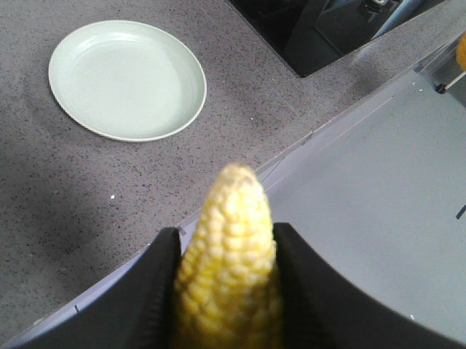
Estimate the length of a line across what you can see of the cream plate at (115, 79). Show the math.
Physical size: about 19.2 cm
Edges: (49, 72), (205, 89)
Apparent size = sqrt((205 - 49)^2 + (89 - 72)^2) = 157 px
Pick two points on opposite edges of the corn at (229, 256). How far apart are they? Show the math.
Physical size: about 2.4 cm
Edges: (183, 256), (274, 256)
Apparent size = 274 - 183 = 91 px
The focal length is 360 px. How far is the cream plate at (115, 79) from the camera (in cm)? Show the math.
Depth = focal length * physical size / apparent size = 360 * 19.2 / 157 = 44.0 cm
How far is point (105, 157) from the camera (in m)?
0.429
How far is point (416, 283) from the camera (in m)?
1.473
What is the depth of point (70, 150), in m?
0.420
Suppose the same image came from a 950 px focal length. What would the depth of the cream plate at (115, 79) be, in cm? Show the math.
Depth = focal length * physical size / apparent size = 950 * 19.2 / 157 = 116.2 cm
